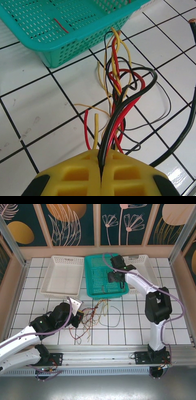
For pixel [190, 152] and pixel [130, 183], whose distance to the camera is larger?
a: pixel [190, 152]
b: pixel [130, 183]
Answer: a
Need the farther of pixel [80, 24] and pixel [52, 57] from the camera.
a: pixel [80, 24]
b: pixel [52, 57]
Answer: a
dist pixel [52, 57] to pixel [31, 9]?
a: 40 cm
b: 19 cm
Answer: b
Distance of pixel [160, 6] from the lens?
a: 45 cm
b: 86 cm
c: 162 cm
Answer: a
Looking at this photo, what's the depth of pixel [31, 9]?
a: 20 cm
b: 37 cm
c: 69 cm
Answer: b
